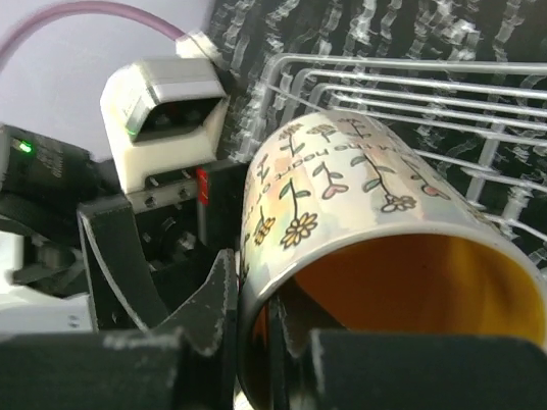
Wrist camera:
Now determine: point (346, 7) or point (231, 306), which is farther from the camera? Point (346, 7)
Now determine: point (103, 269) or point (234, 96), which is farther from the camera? Point (234, 96)
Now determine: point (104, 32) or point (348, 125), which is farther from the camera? Point (104, 32)
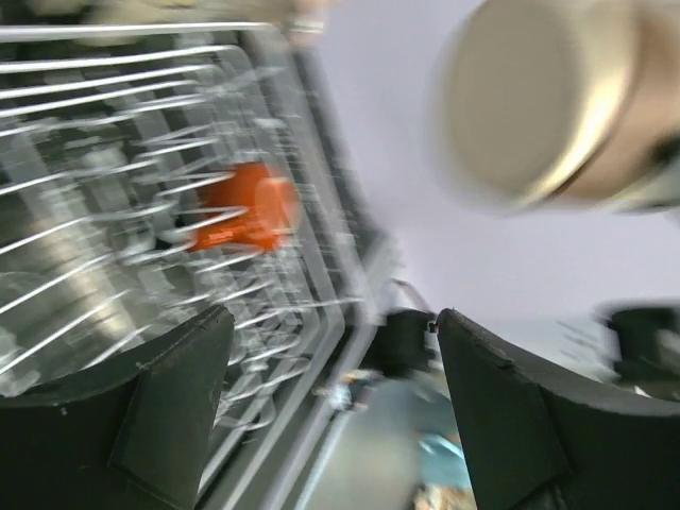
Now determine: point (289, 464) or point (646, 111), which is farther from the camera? Point (289, 464)
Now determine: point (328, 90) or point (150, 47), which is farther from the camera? Point (328, 90)
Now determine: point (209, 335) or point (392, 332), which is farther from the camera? Point (392, 332)
